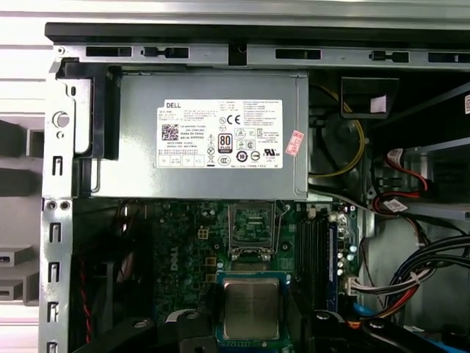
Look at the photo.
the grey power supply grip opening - 79 mm
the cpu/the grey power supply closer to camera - The cpu
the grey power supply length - 115 mm
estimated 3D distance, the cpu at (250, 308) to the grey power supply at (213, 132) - 103 mm
